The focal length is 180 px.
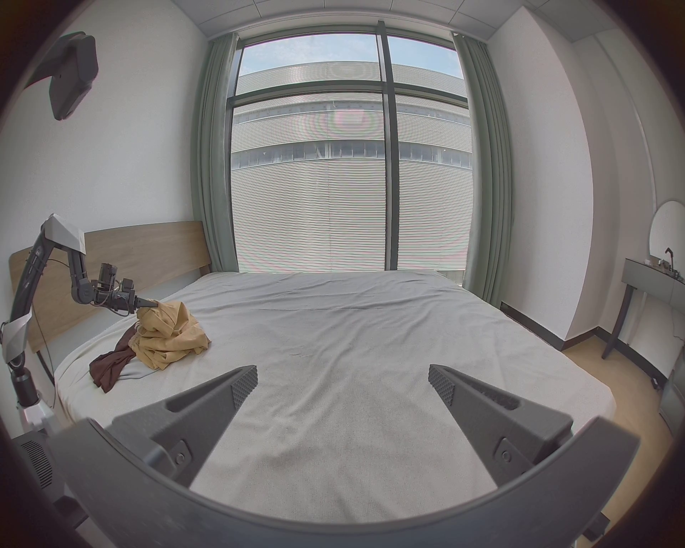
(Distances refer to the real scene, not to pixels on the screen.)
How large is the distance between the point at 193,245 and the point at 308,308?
1.203 metres

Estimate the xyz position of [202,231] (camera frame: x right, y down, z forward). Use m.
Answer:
(-1.225, -0.374, 1.374)

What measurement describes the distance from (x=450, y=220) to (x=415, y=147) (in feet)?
2.225

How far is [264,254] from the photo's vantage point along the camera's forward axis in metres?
1.581

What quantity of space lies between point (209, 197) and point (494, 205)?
2.370 meters

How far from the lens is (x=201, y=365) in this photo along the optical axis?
452 mm

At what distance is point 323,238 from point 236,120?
145.6cm

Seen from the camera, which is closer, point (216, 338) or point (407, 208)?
point (216, 338)

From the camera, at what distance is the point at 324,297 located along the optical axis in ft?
3.201

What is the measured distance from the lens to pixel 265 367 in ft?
1.559

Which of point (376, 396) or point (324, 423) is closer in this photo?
point (324, 423)

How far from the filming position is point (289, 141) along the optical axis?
135.3cm

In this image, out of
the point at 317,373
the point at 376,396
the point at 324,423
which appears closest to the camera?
the point at 324,423

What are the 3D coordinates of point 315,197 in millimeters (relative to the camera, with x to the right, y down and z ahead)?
(-225, -634, 1482)

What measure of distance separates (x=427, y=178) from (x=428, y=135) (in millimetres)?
387

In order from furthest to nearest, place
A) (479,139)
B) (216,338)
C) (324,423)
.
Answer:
(479,139), (216,338), (324,423)

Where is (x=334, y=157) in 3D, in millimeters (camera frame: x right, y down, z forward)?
(-64, -967, 1400)

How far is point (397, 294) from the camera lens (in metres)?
0.972

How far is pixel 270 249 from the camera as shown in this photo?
157.4 centimetres

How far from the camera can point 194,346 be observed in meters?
0.494

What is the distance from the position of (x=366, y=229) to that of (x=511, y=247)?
130.9cm

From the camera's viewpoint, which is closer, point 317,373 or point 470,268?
point 317,373

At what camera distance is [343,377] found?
0.442 m
